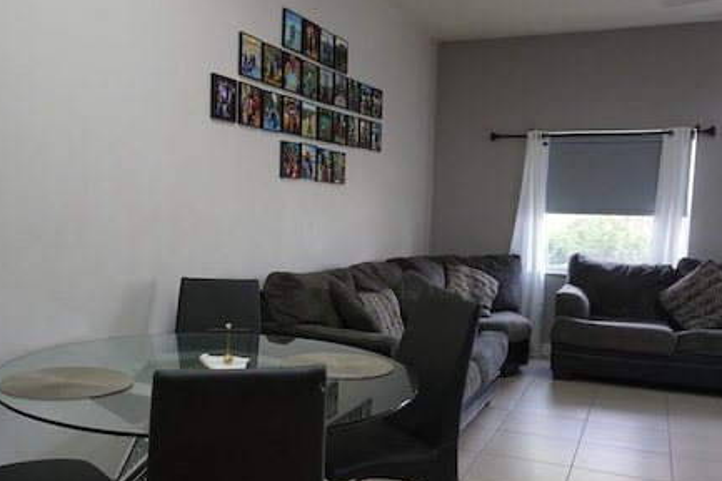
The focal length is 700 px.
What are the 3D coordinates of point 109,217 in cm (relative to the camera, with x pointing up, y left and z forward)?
(9, 99, 269)

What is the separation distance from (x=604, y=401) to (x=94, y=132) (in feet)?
12.5

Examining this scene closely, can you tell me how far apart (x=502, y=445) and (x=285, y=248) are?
1624 mm

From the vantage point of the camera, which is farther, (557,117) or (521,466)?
(557,117)

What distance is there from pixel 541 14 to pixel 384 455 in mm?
4411

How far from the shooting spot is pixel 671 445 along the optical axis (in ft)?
13.1

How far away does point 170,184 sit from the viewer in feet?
10.0

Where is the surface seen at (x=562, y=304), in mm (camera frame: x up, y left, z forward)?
(-496, -1526, 5496)

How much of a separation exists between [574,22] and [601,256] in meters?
1.95

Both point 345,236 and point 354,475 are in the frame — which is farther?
point 345,236

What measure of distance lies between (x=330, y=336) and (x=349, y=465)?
115 cm

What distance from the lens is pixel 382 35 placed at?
17.6 feet

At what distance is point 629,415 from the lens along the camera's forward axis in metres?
4.56

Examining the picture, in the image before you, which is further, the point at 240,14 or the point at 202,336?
the point at 240,14

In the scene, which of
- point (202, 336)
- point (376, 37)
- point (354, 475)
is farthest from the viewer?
point (376, 37)

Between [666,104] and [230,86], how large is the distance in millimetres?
4111

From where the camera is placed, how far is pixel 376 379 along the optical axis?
2.18m

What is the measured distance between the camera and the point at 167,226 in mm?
3034

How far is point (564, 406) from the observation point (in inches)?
185

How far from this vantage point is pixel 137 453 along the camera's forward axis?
243 cm

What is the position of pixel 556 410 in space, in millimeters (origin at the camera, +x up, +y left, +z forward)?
(-1098, -1252, 4611)

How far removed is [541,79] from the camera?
6.42 metres

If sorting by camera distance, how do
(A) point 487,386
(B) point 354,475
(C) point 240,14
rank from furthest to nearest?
(A) point 487,386 > (C) point 240,14 > (B) point 354,475
